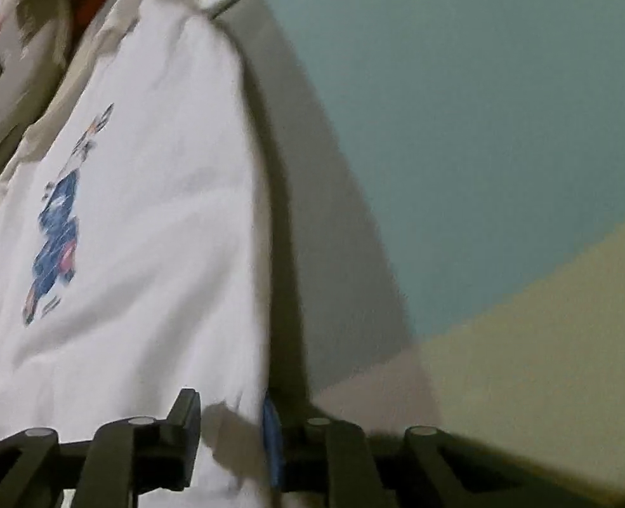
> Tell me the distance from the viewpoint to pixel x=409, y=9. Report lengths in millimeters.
I'd say 179 millimeters.
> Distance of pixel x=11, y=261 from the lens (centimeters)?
I'd say 40.7 centimeters.
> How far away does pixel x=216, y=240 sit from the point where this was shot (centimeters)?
It's roughly 18.4 centimeters from the lens.
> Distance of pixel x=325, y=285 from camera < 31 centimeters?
Yes.
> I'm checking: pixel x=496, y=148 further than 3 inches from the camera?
Yes.
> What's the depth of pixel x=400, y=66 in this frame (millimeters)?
It's roughly 172 millimeters from the lens.
